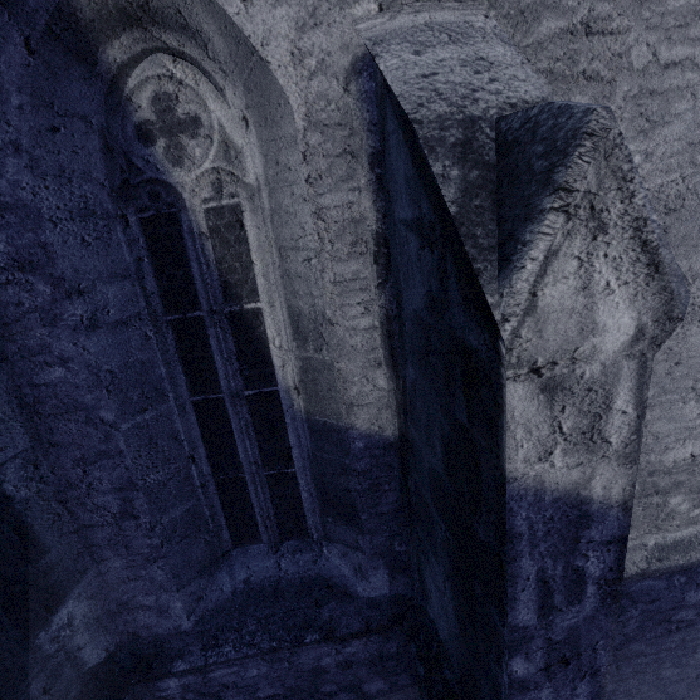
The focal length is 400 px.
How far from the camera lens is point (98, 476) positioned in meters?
2.48

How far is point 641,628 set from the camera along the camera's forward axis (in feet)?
11.0

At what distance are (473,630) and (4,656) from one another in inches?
100

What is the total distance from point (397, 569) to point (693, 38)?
12.1ft

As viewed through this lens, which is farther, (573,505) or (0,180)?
(0,180)

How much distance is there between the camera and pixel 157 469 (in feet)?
8.57

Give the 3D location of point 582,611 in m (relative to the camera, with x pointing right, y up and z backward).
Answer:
(0.94, -1.06, -1.67)

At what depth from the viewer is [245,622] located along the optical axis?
9.68ft

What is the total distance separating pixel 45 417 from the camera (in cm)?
232

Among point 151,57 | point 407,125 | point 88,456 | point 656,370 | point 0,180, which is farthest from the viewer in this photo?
point 656,370

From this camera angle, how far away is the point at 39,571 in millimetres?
2327

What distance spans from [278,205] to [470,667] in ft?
8.99

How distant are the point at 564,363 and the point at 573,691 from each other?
1610 millimetres

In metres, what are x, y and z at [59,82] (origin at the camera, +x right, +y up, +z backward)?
(-1.40, 1.29, -1.90)

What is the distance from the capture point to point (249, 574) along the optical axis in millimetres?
3075

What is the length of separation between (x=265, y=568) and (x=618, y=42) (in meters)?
3.97

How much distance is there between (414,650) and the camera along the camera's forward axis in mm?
2793

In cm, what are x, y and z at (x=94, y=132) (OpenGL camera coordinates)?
(-135, 115, -209)

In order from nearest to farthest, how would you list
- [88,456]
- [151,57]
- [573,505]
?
[573,505] → [151,57] → [88,456]

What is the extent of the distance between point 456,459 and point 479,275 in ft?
3.02

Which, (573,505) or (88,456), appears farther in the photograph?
(88,456)

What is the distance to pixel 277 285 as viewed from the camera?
8.10ft

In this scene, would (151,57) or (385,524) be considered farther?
(385,524)
